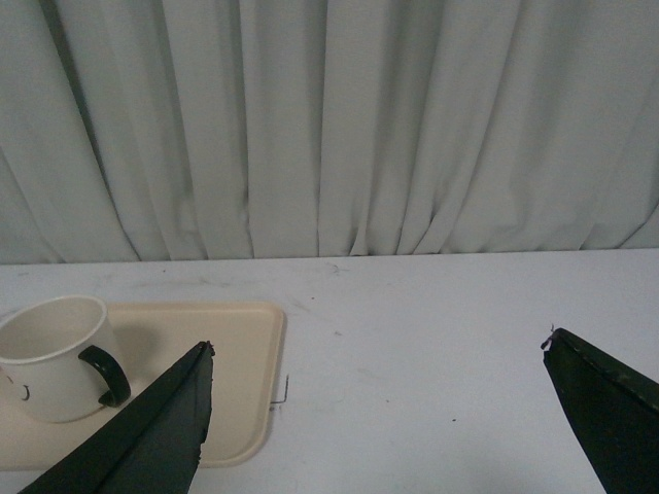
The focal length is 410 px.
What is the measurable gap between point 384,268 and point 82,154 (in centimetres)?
43.2

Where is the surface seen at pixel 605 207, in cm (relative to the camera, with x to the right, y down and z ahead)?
(40.4, -6.5, 59.4)

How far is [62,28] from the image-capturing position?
0.455 m

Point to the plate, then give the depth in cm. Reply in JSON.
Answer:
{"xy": [228, 341], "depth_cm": 47.9}

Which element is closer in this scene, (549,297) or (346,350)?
(346,350)

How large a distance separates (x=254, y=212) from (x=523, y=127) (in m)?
0.371

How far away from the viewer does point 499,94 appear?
490 mm

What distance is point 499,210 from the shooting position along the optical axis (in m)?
0.588

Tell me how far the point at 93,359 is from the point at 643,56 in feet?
2.154

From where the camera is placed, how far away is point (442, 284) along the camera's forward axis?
1.887ft

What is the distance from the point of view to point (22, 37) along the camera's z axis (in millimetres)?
441

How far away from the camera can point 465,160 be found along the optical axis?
52.7 centimetres

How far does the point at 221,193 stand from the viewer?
0.552 meters

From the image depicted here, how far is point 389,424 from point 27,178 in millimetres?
539

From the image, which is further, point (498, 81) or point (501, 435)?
point (498, 81)

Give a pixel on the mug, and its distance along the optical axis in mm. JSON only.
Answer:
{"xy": [57, 355], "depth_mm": 339}

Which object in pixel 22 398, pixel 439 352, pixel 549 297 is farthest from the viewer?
pixel 549 297

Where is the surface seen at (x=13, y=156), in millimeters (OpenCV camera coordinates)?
(-398, -120, 511)

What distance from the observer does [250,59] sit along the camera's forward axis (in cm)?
44.8
